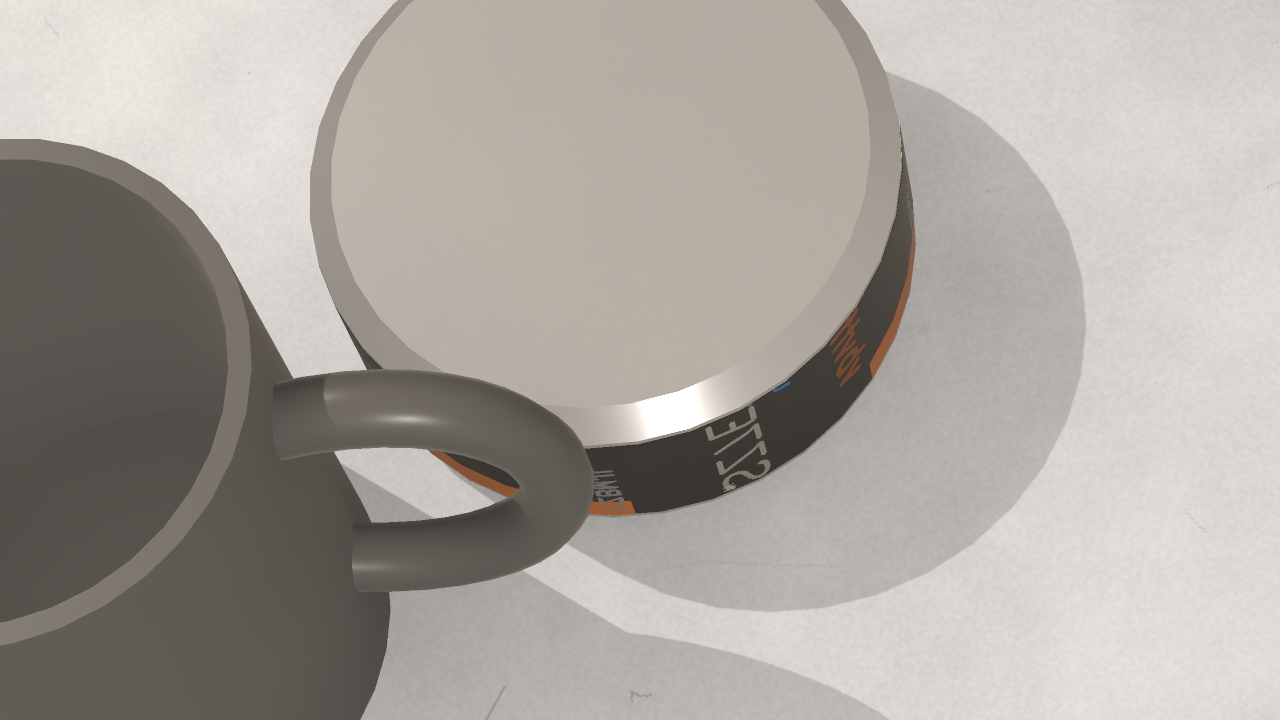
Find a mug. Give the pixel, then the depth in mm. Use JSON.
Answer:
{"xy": [263, 503], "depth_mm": 488}

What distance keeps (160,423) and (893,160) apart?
0.384 feet

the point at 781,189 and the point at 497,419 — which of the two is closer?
the point at 497,419

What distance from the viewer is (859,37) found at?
548 mm

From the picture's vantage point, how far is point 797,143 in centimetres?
53.9

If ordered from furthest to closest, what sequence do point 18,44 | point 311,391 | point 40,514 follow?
1. point 18,44
2. point 40,514
3. point 311,391

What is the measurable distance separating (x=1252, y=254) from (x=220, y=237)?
0.509 feet

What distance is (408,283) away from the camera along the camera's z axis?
1.768ft

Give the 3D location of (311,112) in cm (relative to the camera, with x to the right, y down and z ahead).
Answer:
(-5.1, -3.8, 59.3)

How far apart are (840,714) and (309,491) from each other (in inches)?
3.37

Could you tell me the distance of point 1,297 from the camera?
530mm

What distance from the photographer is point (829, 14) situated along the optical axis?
1.797ft

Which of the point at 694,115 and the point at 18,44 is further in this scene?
the point at 18,44

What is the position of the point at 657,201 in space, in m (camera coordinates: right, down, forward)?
(0.002, -0.022, 0.539)

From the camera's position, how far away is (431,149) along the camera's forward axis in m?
0.55

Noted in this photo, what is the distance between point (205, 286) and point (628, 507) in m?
0.08

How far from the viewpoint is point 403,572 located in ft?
1.75

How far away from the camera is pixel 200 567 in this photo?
479mm
